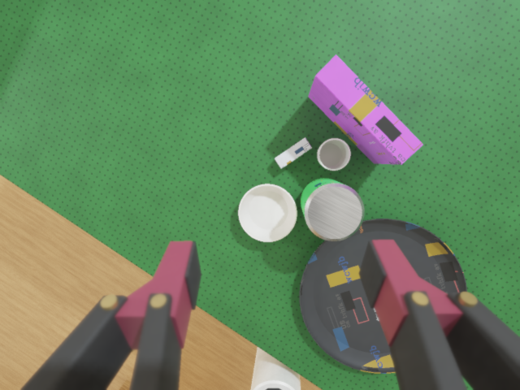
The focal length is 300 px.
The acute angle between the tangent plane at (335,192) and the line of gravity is 90°.
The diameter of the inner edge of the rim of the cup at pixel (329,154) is 4.1 centimeters.
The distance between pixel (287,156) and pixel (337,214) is 13.0 centimeters.
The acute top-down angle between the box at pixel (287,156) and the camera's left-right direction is 34°.
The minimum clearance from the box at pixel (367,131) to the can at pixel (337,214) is 5.8 centimeters.
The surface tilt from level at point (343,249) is 0°.
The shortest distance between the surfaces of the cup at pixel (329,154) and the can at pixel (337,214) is 1.4 centimeters.
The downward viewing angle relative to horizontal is 82°.
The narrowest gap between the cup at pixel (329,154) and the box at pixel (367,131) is 1.6 centimeters.
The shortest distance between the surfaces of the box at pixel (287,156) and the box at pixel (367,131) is 4.9 centimeters.
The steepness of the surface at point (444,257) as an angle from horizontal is 27°.
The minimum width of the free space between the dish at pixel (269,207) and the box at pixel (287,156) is 2.7 centimeters.
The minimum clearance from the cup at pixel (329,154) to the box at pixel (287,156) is 0.9 centimeters.
